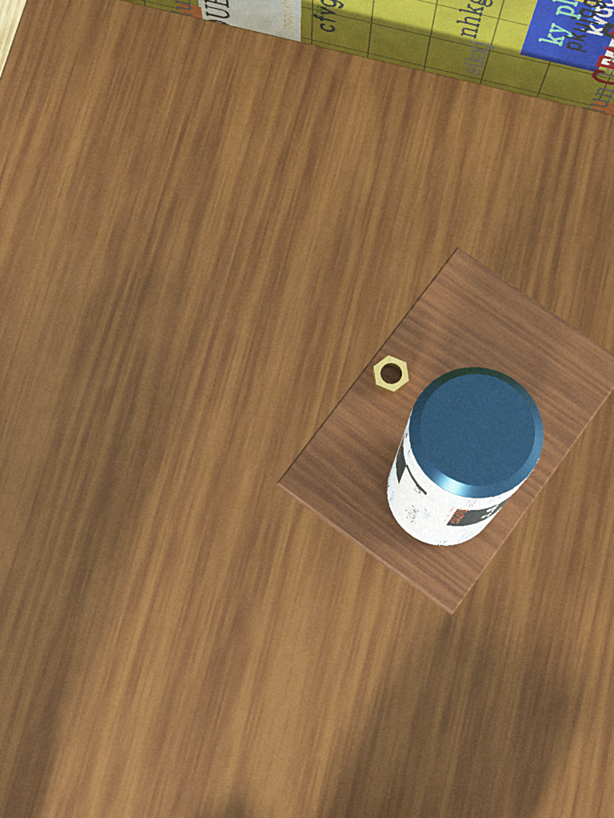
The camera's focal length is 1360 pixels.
the depth at the can at (463,454)? Tell me briefly. -> The camera is separated from the can at (463,454) by 52.6 centimeters.
Given 50 centimeters, is the nut at (395,365) nearer the camera than that? Answer yes or no. -> no
What's the z-distance of the spot at (398,135) from the camera? Tell me briefly. -> Seen from the camera, the spot at (398,135) lies at a depth of 98.2 centimeters.
how far away is the spot at (336,521) from the nut at (395,365)
Tell me briefly. -> A string stretched from the nut at (395,365) to the spot at (336,521) would measure 8.2 centimeters.
